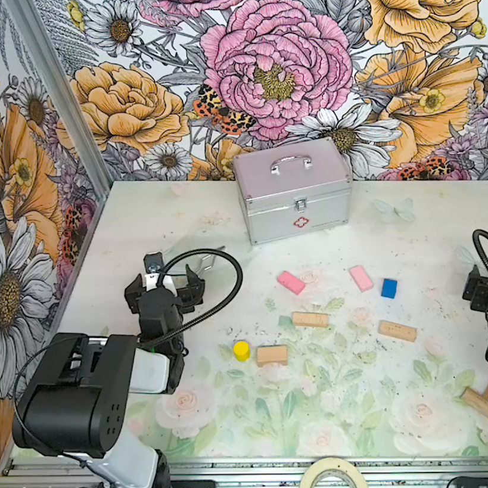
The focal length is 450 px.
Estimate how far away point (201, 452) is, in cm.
80.8
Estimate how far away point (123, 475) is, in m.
0.571
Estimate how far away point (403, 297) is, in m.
1.020
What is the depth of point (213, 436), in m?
0.824
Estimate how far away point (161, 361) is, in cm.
68.2
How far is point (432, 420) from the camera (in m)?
0.851
